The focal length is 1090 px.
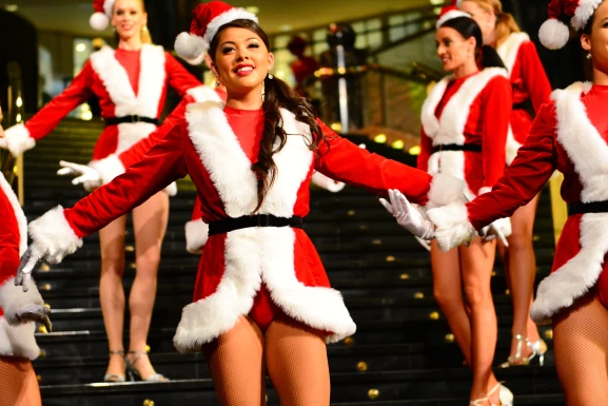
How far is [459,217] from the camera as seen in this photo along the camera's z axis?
3922 mm

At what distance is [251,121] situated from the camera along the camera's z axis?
12.2 ft

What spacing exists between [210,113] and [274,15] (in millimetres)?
19921

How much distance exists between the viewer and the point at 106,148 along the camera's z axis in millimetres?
6245

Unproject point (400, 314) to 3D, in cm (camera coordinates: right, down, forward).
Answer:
(61, 70, 688)

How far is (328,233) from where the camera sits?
829 centimetres

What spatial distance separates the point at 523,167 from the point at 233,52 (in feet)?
3.66

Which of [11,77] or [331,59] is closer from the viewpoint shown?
[11,77]

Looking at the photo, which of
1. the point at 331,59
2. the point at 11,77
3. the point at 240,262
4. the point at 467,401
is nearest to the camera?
the point at 240,262

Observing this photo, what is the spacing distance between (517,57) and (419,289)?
6.05 feet

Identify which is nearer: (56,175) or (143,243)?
(143,243)

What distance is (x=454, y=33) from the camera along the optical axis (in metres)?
5.71

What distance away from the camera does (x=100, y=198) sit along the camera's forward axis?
12.4 feet

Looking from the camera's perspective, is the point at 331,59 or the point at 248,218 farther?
the point at 331,59

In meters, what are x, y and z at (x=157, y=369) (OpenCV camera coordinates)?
(-0.83, 0.94, 6.17)

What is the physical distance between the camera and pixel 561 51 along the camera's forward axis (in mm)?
11685

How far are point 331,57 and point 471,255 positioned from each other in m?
9.41

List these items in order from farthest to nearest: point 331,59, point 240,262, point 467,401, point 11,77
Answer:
1. point 331,59
2. point 11,77
3. point 467,401
4. point 240,262

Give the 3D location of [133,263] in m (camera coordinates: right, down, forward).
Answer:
(-1.20, 0.42, 7.66)

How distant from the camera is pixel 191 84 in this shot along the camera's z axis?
6477 mm

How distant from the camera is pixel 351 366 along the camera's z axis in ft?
20.5

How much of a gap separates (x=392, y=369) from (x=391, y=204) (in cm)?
266

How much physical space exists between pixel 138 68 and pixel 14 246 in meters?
2.63
